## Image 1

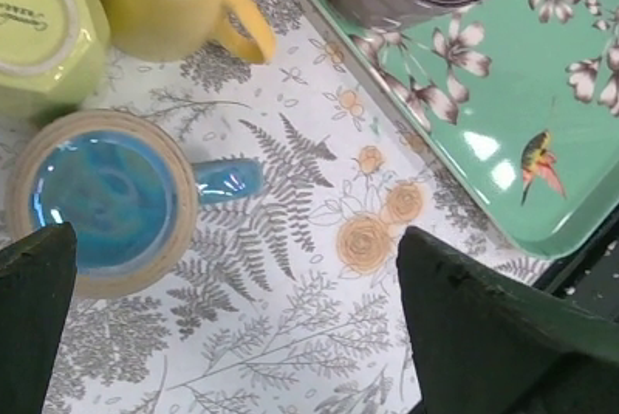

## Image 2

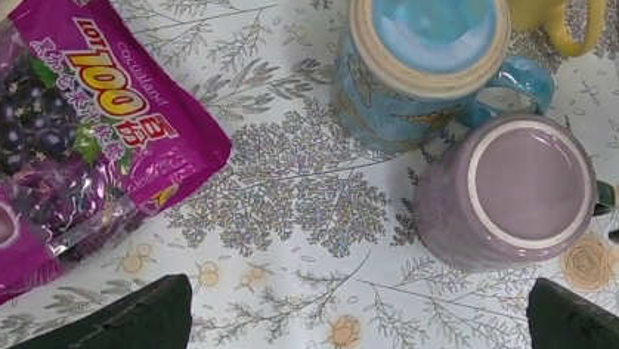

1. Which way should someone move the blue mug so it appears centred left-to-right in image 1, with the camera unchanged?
right
